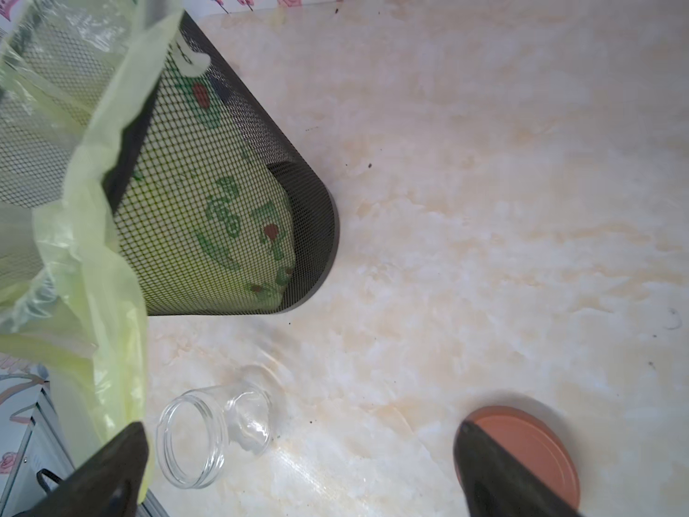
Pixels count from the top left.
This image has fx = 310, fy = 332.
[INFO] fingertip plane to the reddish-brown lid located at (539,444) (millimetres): 95
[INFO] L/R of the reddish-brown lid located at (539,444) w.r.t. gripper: right
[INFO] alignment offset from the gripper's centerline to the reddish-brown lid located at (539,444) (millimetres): 181 right, 130 down
